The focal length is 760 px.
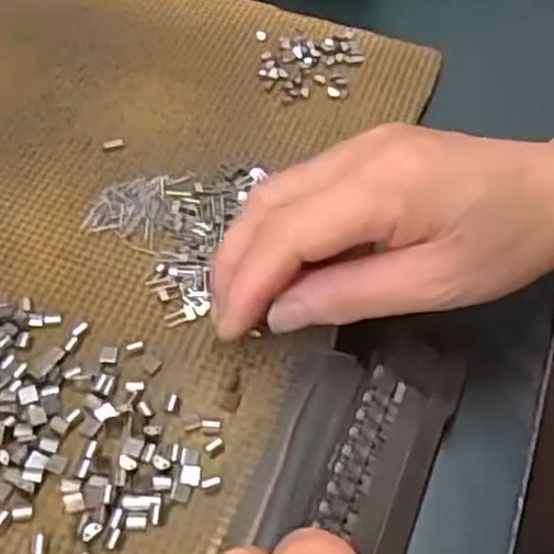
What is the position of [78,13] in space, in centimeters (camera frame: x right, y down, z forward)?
(-11.0, -14.7, 41.7)

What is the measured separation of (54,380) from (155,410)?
0.132 feet

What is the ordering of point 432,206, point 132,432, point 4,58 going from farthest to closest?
point 4,58
point 132,432
point 432,206

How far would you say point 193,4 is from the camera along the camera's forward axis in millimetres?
428

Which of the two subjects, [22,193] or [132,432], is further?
[22,193]

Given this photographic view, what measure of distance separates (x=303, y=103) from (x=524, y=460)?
0.198 m

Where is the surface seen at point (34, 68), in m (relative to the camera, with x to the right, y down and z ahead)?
(-0.126, -0.109, 0.391)

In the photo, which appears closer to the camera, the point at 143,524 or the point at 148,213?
the point at 143,524

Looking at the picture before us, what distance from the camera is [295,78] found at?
1.296 feet

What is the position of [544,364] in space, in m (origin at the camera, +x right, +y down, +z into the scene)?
(0.107, 0.035, 0.310)

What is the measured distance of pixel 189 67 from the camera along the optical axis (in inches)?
15.74

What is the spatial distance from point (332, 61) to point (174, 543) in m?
0.257

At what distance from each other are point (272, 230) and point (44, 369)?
0.349 ft

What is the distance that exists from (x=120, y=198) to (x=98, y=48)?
0.354 feet

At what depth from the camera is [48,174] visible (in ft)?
1.147

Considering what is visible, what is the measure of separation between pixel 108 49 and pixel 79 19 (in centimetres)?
3.0

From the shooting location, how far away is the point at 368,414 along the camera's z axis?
0.273m

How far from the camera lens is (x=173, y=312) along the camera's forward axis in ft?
1.012

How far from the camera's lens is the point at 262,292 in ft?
0.845

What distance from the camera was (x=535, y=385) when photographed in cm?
30.8

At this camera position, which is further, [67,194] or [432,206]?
[67,194]

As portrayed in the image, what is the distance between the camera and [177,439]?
0.277 m

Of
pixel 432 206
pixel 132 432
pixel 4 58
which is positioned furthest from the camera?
pixel 4 58
